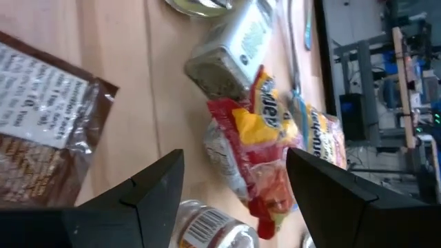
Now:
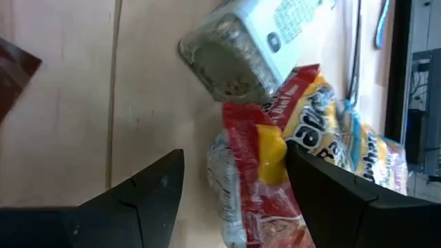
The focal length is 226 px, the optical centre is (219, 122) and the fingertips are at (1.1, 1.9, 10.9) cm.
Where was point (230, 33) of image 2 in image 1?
[220, 58]
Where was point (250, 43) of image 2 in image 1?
[232, 62]
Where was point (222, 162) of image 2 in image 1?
[216, 138]
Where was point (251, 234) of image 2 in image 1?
[247, 179]
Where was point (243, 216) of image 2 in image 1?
[239, 169]
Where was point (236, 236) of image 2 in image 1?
[238, 183]
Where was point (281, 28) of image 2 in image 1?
[246, 51]
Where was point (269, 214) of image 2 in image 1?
[255, 163]
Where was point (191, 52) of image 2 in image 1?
[195, 72]
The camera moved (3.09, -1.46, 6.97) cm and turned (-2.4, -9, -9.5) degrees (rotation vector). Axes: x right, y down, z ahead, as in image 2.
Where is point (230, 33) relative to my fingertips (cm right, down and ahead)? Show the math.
Match in image 1: (220, 58)
Lens distortion: small
Without the rotation = (220, 58) rotated by (2.4, 9, 9.5) degrees = (268, 51)
Parallax in x = 268 - 230 = 38 px
Pixels from centre = 268 - 219 = 49 px
Depth = (focal length × move right - pixels from centre × move ahead) / parallax = (226 × 3.09 - 49 × 6.97) / 38 = (698.34 - 341.53) / 38 = 356.81 / 38 = 9.4 cm
Right of the camera = (x - centre x) × depth / focal length = (230 - 219) × 9.4 / 226 = 0.5 cm
Down from the camera = (y - centre y) × depth / focal length = (33 - 122) × 9.4 / 226 = -3.7 cm
From the fingertips = (right, down, depth) - fingertips = (0.5, -3.7, 9.4) - (1.1, 1.9, 10.9) = (-0.6, -5.6, -1.5) cm
Would closing now pinch that exact spot? no
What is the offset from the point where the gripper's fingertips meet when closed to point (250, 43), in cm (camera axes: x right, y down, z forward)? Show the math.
Match in image 1: (232, 62)
Lens distortion: small
Without the rotation = (232, 62) rotated by (2.4, 9, 9.5) degrees = (279, 56)
Parallax in x = 279 - 250 = 29 px
Pixels from centre = 279 - 219 = 60 px
Depth = (focal length × move right - pixels from centre × move ahead) / parallax = (226 × 3.09 - 60 × 6.97) / 29 = (698.34 - 418.2) / 29 = 280.14 / 29 = 9.7 cm
Right of the camera = (x - centre x) × depth / focal length = (250 - 219) × 9.7 / 226 = 1.3 cm
Down from the camera = (y - centre y) × depth / focal length = (43 - 122) × 9.7 / 226 = -3.4 cm
From the fingertips = (right, down, depth) - fingertips = (1.3, -3.4, 9.7) - (1.1, 1.9, 10.9) = (0.2, -5.3, -1.2) cm
Would closing now pinch that exact spot? no
